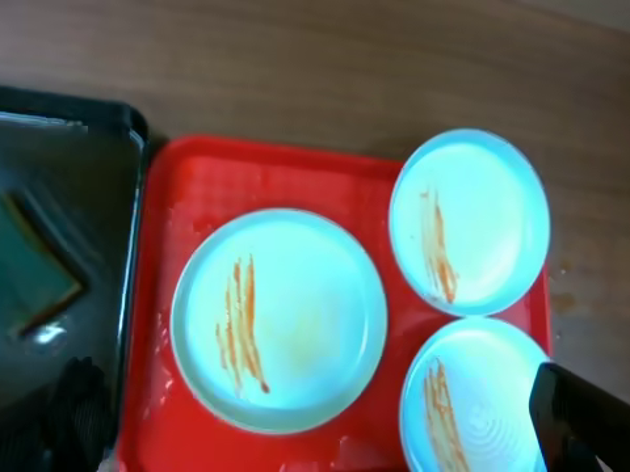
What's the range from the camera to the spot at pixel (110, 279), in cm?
~34.5 centimeters
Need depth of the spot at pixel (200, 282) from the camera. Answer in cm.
~36.2 centimeters
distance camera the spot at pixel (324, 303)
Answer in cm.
~39.0 centimeters
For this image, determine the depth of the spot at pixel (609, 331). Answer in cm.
~48.0 centimeters
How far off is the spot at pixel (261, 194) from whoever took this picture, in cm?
~39.2 centimeters
